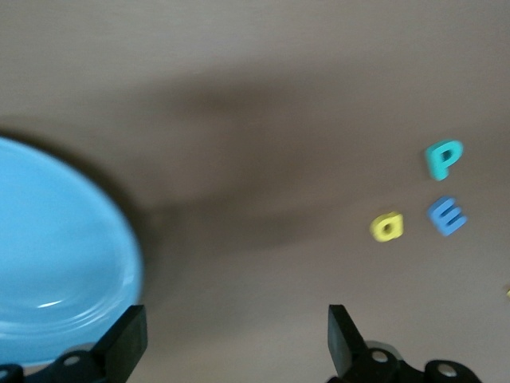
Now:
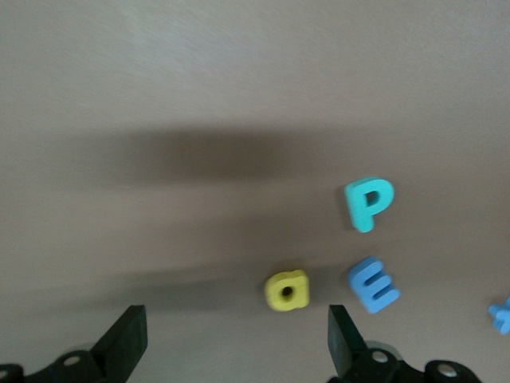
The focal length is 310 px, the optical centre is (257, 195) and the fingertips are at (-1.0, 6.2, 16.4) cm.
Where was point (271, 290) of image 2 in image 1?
[376, 228]
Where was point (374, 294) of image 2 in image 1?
[447, 221]
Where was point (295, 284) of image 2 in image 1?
[393, 221]
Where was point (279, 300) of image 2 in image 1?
[381, 234]
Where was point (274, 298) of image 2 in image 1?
[378, 233]
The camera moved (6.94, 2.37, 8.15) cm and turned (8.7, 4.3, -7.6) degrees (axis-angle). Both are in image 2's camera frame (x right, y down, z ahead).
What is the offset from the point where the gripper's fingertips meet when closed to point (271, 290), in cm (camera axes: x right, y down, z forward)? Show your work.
Match in image 1: (376, 228)
Lens distortion: small
Corrected for the turn = (376, 228) rotated by (-8.7, -4.3, 7.6) degrees = (345, 289)
Parallax in x = 345 − 271 = 74 px
Pixels from centre = 345 − 257 = 88 px
Depth = (focal length × move right − pixels from centre × move ahead) / parallax = (310 × 6.94 − 88 × 8.15) / 74 = (2151.4 − 717.2) / 74 = 1434.2 / 74 = 19.4 cm
Right of the camera = (x − centre x) × depth / focal length = (271 − 257) × 19.4 / 310 = 0.9 cm
Down from the camera = (y − centre y) × depth / focal length = (290 − 195) × 19.4 / 310 = 5.9 cm
From the fingertips = (right, down, depth) − fingertips = (0.9, 5.9, 19.4) − (-1.0, 6.2, 16.4) = (1.9, -0.3, 3.0) cm
If I closed now, would that point be between the fingertips? no
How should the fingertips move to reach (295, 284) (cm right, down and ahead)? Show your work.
Match in image 1: (393, 221)
Lens distortion: small
Corrected for the turn = (393, 221) rotated by (-8.7, -4.3, 7.6) degrees = (362, 284)
Parallax in x = 362 − 295 = 67 px
Pixels from centre = 362 − 257 = 105 px
Depth = (focal length × move right − pixels from centre × move ahead) / parallax = (310 × 6.94 − 105 × 8.15) / 67 = (2151.4 − 855.75) / 67 = 1295.65 / 67 = 19.3 cm
Right of the camera = (x − centre x) × depth / focal length = (295 − 257) × 19.3 / 310 = 2.4 cm
Down from the camera = (y − centre y) × depth / focal length = (284 − 195) × 19.3 / 310 = 5.5 cm
From the fingertips = (right, down, depth) − fingertips = (2.4, 5.5, 19.3) − (-1.0, 6.2, 16.4) = (3.4, -0.7, 2.9) cm
If I closed now, would that point be between the fingertips? no
